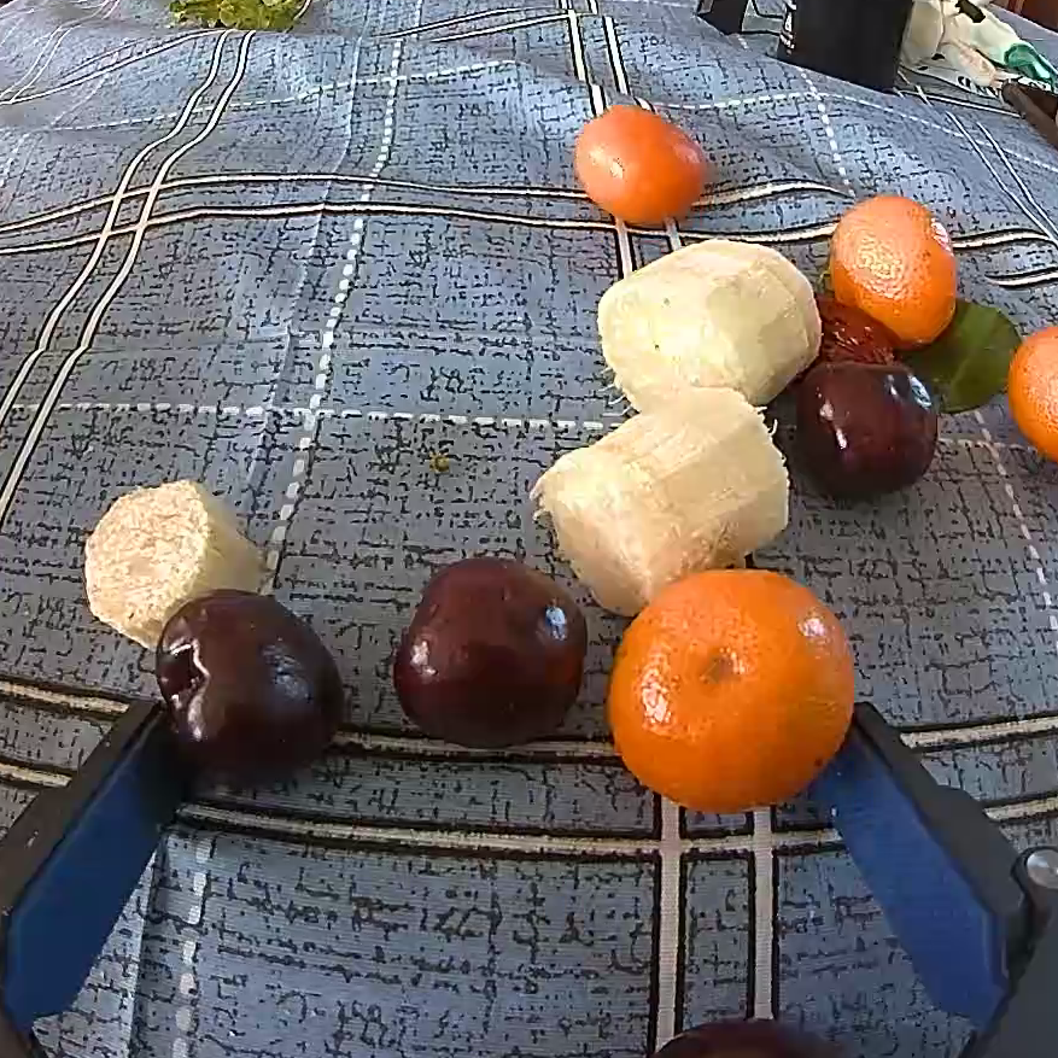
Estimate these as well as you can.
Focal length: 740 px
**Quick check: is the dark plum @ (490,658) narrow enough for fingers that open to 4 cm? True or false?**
True

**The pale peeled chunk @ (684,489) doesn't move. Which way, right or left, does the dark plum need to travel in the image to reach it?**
right

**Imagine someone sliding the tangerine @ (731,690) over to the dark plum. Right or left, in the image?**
left

